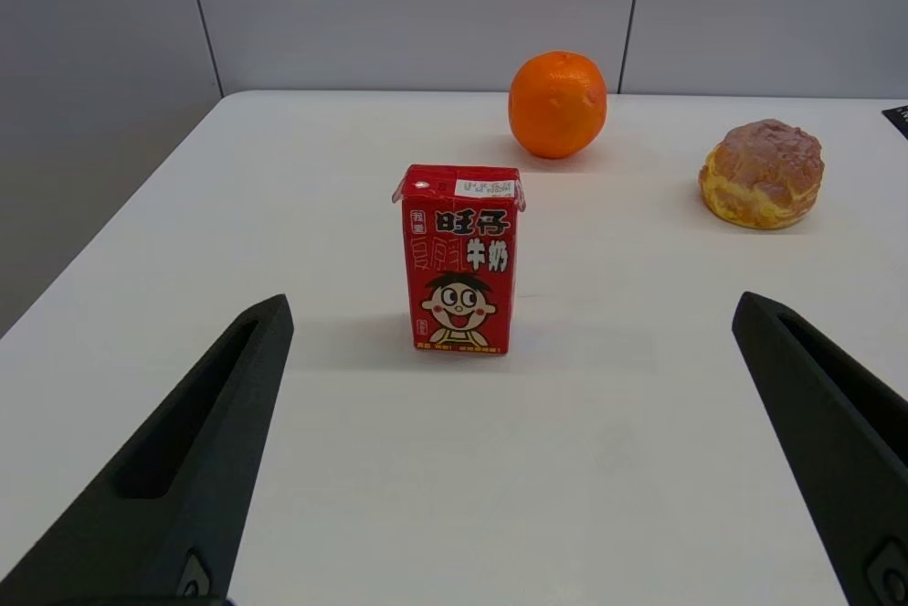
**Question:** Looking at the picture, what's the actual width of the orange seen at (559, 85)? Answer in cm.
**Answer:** 7.3

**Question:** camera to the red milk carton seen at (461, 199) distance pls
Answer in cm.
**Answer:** 24.4

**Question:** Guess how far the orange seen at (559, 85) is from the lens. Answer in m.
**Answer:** 0.423

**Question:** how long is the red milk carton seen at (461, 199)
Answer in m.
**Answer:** 0.088

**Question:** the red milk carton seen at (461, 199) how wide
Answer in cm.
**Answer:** 4.9

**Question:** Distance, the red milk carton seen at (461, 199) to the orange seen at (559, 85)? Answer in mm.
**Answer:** 228

